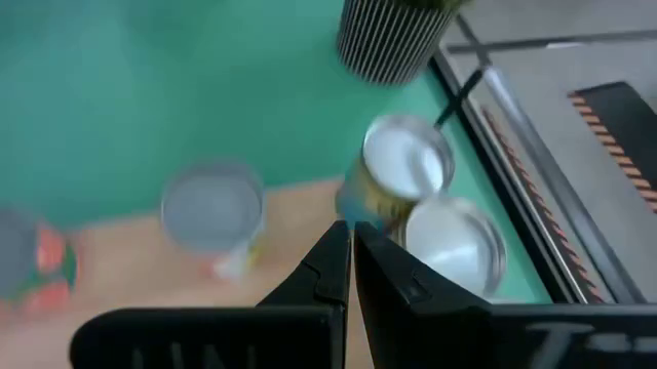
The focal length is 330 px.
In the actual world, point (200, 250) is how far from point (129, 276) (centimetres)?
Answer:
10.4 cm.
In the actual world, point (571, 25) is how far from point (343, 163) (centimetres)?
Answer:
229.9 cm.
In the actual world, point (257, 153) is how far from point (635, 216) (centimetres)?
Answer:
174.2 cm.
